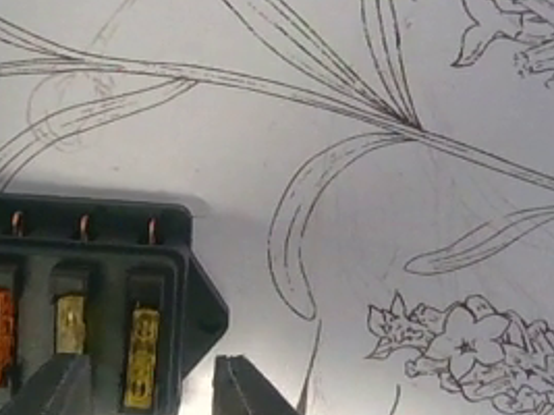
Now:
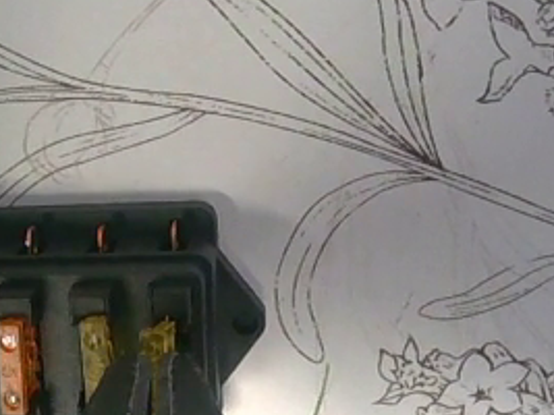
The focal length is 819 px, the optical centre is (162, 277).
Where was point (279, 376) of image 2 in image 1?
[273, 334]
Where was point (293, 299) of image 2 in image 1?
[285, 258]
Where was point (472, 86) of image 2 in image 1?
[446, 51]
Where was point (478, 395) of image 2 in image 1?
[463, 347]
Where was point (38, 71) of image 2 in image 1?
[40, 45]
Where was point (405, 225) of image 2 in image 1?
[389, 184]
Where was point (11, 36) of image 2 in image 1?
[14, 12]
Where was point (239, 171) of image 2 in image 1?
[231, 136]
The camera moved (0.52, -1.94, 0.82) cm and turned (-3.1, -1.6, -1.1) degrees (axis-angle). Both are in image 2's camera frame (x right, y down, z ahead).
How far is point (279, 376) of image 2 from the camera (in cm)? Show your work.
In image 1: (273, 334)
Lens distortion: small
Without the rotation = (273, 334) rotated by (3.1, 1.6, 1.1) degrees = (295, 292)
Parallax in y = 292 - 376 = -84 px
Pixels from centre = 292 - 277 = 15 px
Depth = (focal length × move down - pixels from centre × move ahead) / parallax = (819 × (-1.94) - 15 × 0.82) / (-84) = (-1588.86 - 12.3) / (-84) = -1601.16 / (-84) = 19.1 cm
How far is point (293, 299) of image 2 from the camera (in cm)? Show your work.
In image 1: (285, 258)
Lens distortion: small
Without the rotation = (285, 258) rotated by (3.1, 1.6, 1.1) degrees = (310, 216)
Parallax in y = 216 - 299 = -83 px
Pixels from centre = 216 - 277 = -61 px
Depth = (focal length × move down - pixels from centre × move ahead) / parallax = (819 × (-1.94) - (-61) × 0.82) / (-83) = (-1588.86 - (-50.02)) / (-83) = -1538.84 / (-83) = 18.5 cm
